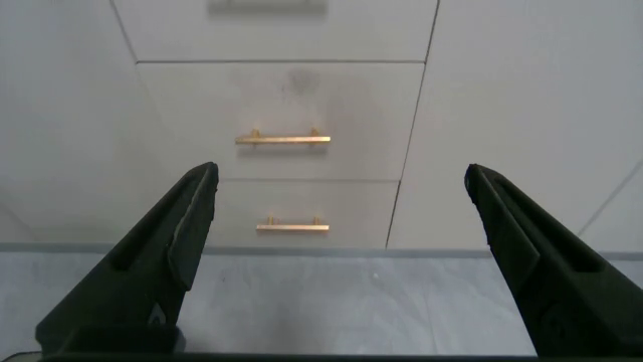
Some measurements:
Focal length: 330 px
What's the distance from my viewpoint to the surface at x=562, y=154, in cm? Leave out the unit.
61.9
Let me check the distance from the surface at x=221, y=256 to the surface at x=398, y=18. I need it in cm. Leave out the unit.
71.6
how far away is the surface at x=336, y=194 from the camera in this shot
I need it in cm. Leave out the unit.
71.0
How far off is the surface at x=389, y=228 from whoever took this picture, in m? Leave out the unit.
0.810
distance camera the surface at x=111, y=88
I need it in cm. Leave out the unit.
52.7
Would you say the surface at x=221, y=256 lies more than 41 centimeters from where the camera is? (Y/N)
Y
